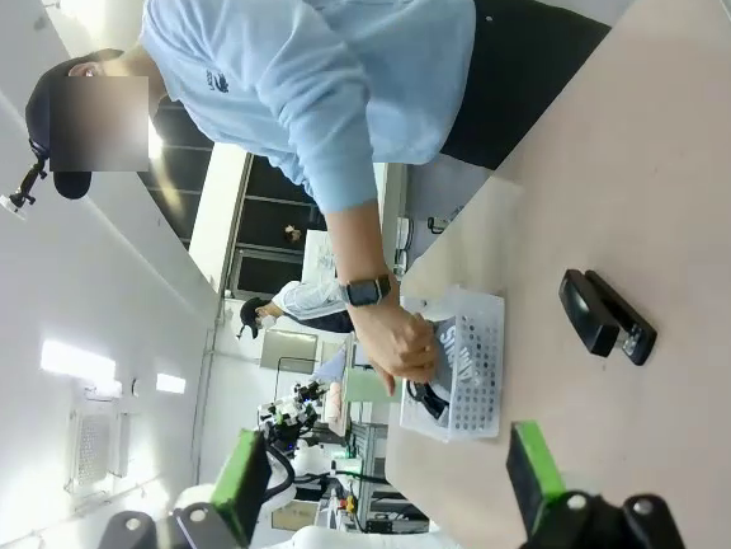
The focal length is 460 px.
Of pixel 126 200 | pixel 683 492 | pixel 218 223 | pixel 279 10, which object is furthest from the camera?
pixel 218 223

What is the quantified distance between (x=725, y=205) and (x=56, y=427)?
304.3cm

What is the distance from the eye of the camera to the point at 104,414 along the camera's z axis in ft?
9.36

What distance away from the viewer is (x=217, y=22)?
0.54 m

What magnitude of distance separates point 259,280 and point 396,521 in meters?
4.08

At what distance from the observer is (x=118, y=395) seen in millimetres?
3110

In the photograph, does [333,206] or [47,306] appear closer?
[333,206]

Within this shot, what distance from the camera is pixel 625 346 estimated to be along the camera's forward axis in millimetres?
341

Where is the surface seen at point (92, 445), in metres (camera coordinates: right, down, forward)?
(-1.899, 1.162, 2.639)

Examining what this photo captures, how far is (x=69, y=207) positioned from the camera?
235.9 cm

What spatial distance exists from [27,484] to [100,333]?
4.042 feet

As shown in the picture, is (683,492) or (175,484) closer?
(683,492)

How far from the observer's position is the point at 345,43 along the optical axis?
542 millimetres

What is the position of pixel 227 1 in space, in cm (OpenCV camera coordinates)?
(-18.4, -36.9, 52.6)

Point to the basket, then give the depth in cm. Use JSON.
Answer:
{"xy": [476, 361], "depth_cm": 59.4}

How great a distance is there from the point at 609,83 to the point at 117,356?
3.55 metres

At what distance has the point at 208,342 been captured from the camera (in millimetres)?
5364

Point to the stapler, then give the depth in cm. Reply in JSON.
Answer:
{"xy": [607, 315], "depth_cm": 32.6}

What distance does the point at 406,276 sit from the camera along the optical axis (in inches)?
51.03
